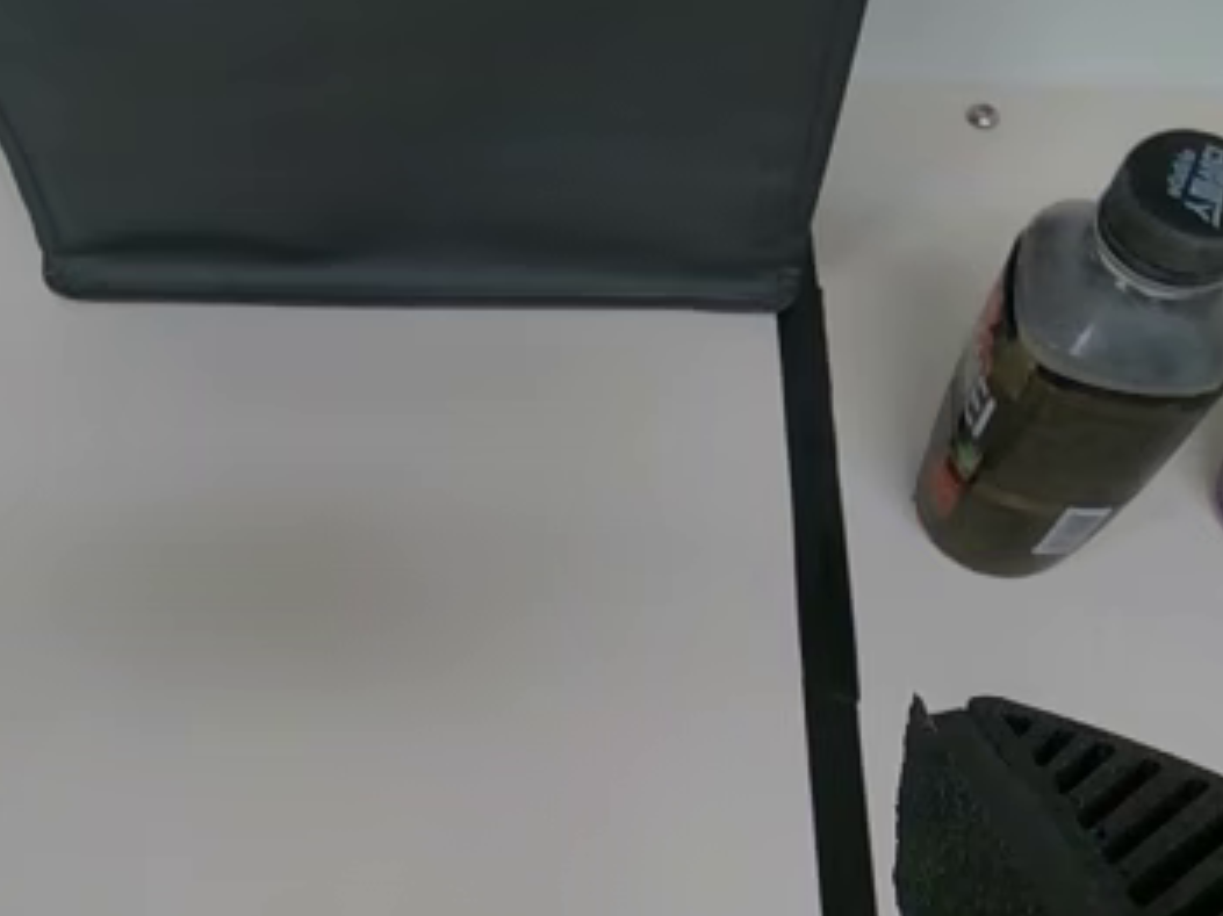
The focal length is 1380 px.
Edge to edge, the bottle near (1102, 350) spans 69 mm.
